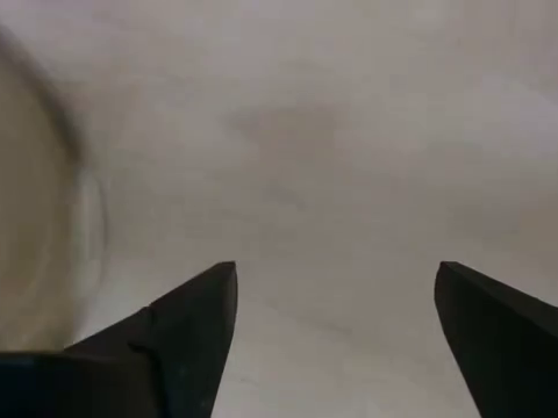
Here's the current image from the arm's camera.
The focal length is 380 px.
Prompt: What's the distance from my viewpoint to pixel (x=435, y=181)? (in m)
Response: 0.109m.

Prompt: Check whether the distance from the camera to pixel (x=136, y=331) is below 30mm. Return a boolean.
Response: False

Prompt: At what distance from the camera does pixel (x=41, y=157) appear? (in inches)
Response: 4.4in.

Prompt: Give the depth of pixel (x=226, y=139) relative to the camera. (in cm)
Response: 10.9cm.

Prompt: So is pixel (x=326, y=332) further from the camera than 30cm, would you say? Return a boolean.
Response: False

